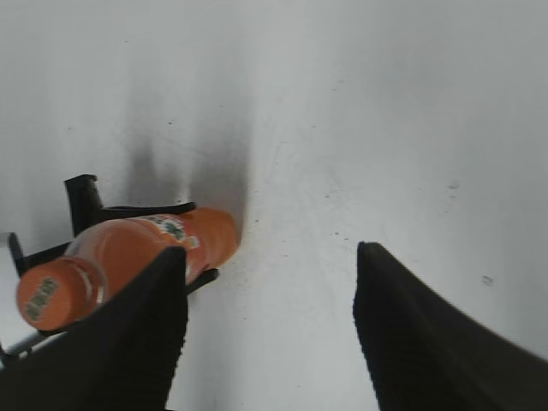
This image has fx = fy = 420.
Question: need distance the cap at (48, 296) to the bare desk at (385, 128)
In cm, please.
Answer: 29.7 cm

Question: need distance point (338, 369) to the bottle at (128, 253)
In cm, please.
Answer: 25.4 cm

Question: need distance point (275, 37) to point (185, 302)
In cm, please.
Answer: 33.9 cm

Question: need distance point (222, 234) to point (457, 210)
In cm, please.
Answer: 20.7 cm

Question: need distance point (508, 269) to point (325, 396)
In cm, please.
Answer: 20.2 cm

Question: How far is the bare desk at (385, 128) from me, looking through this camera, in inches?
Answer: 15.0 in

